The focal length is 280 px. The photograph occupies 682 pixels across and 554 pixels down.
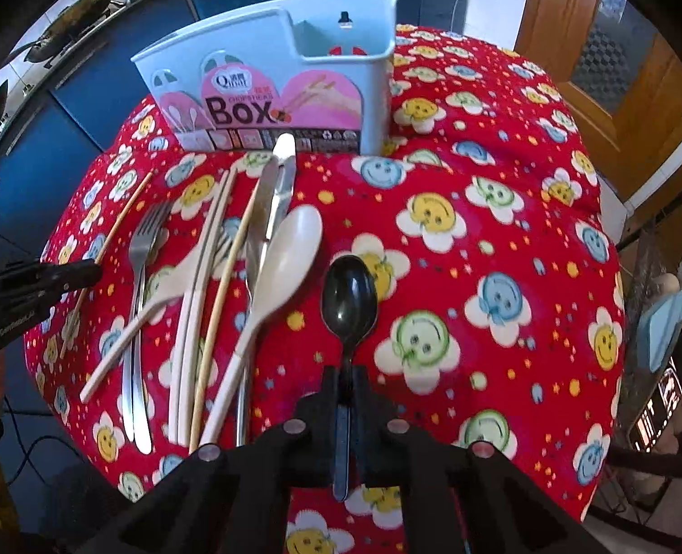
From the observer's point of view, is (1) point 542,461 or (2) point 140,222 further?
(2) point 140,222

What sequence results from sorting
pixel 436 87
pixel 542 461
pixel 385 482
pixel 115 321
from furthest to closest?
pixel 436 87, pixel 115 321, pixel 542 461, pixel 385 482

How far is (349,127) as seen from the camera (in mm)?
160

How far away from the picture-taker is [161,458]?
11.3 cm

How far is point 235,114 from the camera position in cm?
16.0

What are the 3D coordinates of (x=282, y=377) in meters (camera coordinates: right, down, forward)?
(-0.028, 0.048, 0.126)

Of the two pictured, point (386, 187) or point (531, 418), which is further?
point (386, 187)

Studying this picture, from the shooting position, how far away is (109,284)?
0.164 metres

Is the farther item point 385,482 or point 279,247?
point 279,247

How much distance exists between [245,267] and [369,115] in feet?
0.387

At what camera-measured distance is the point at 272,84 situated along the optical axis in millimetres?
135

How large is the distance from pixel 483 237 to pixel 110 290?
263mm

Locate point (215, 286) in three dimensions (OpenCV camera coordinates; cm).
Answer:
(-7.2, 0.5, 14.8)

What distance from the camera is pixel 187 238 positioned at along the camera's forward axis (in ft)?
0.537

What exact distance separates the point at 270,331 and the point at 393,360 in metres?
0.062

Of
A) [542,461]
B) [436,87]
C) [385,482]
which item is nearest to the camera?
[385,482]

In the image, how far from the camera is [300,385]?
0.404 feet

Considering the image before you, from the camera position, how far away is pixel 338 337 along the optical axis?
12.7 centimetres

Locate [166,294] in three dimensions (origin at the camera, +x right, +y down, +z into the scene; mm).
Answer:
(-106, 8, 145)

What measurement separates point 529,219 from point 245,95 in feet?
0.643

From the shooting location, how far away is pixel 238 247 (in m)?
0.151

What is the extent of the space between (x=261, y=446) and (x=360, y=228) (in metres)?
0.118
